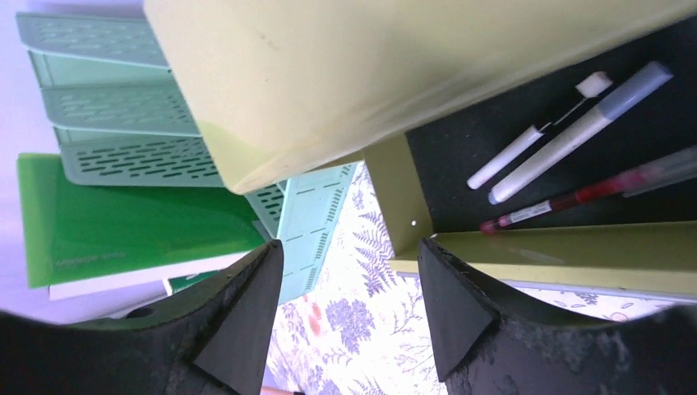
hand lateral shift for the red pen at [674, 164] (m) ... 0.17 to the right
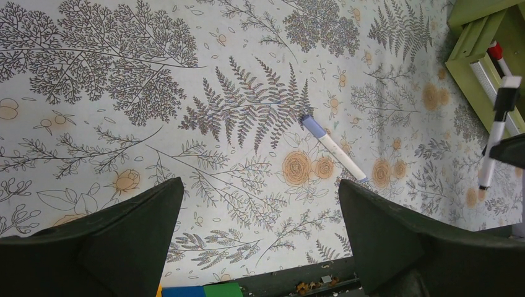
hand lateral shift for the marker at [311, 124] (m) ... 0.06 to the right
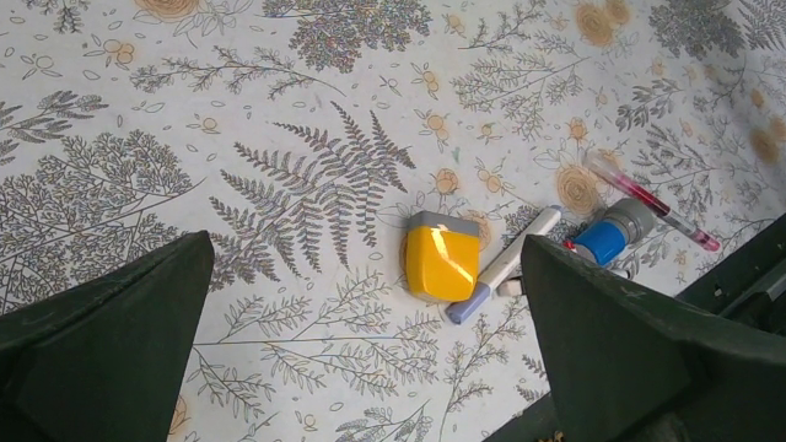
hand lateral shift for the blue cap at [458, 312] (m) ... 0.06 to the right
